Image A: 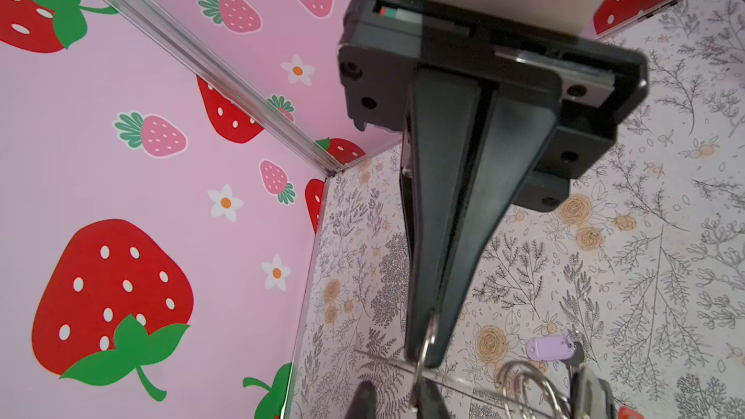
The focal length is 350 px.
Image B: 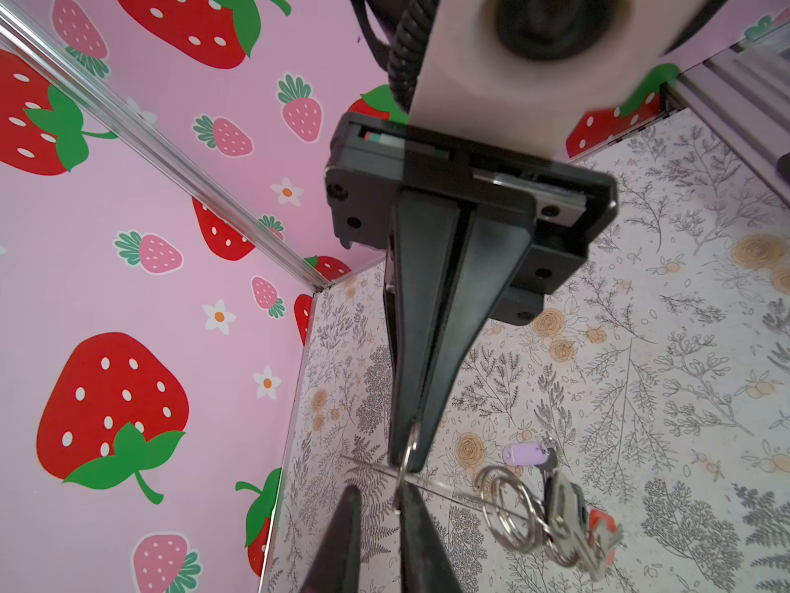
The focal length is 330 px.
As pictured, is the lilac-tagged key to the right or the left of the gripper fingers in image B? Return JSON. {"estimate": "right"}
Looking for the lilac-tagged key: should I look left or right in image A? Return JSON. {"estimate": "right"}
